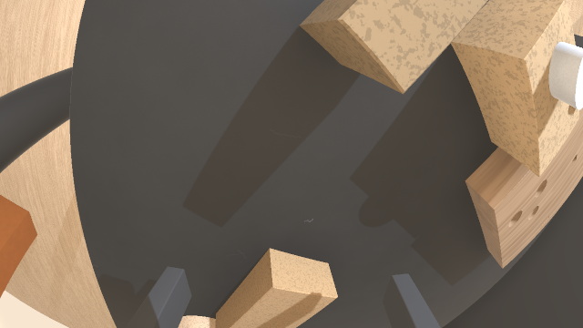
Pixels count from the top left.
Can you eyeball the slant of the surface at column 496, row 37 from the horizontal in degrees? 90 degrees.
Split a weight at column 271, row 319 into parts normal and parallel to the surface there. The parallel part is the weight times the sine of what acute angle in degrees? 0 degrees.
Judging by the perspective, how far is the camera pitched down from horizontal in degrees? 59 degrees.
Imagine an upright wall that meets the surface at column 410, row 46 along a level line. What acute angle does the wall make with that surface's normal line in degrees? 0 degrees.
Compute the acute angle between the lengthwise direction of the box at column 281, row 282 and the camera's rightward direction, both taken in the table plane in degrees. 59 degrees.
